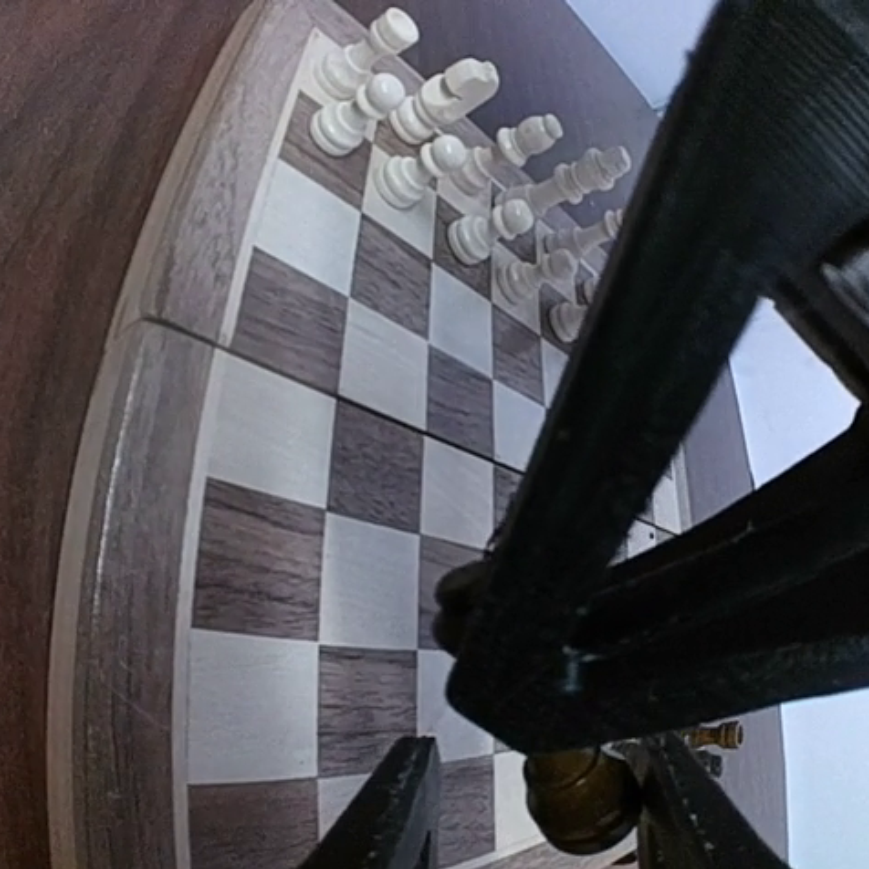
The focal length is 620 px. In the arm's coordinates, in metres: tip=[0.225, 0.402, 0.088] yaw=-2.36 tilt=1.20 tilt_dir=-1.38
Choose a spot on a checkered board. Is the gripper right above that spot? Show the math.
Checkered board: at (380, 391)
Going straight down, the gripper lands at: (341, 748)
Gap right in the picture ~ 0.000 m
Gap up in the picture ~ 0.088 m
Picture right, in the arm's axes = (cos(yaw), sin(yaw)) = (cos(-2.36), sin(-2.36)) = (-0.710, -0.704)
Picture up, in the arm's axes = (-sin(yaw), cos(yaw)) = (0.704, -0.710)
Move = gap right * picture right + gap up * picture up = 0.000 * (-0.710, -0.704) + 0.088 * (0.704, -0.710) = (0.062, -0.062) m
Target = tip + move = (0.225, 0.402) + (0.062, -0.062) = (0.287, 0.340) m
Length of the move = sqrt(0.062**2 + (-0.062)**2) = 0.088 m
Lined up (within 0.02 m)? 0.088 >= 0.02, so no
